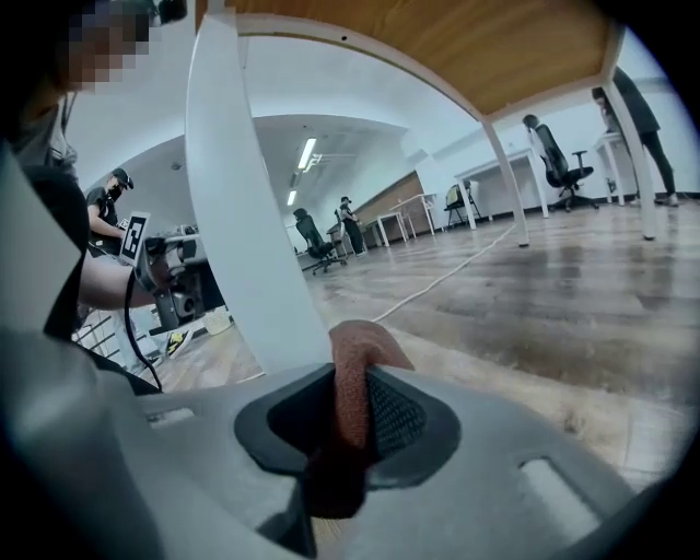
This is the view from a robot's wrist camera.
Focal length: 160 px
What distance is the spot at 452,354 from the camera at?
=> I'd estimate 254 millimeters.
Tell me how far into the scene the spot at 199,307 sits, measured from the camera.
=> I'd estimate 177 millimeters.
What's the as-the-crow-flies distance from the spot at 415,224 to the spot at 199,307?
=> approx 3971 millimeters
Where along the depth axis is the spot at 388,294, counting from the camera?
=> Looks like 663 millimeters.
